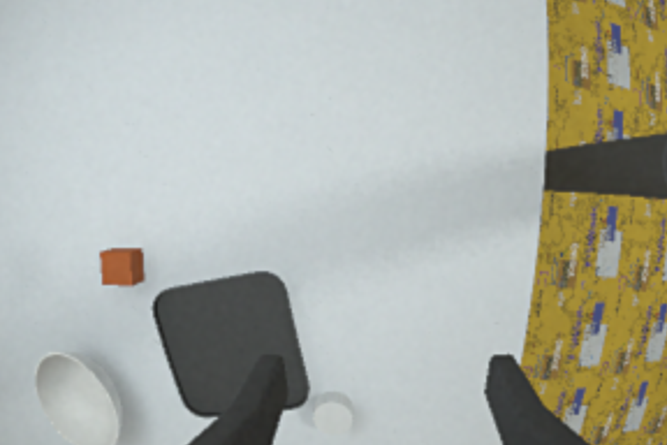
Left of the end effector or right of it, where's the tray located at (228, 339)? Left.
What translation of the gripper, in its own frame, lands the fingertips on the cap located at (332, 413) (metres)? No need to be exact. Left: 0.06 meters, down: 0.20 meters and forward: 0.21 meters.
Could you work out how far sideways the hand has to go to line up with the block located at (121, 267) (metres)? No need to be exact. Left: 0.28 meters.
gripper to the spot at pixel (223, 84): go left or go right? Left.
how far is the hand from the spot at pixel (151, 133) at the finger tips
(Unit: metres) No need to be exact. 0.38 meters.
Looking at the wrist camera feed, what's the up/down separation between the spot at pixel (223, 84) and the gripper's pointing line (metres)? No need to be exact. Up: 0.14 meters.
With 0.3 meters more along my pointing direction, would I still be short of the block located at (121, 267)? No.
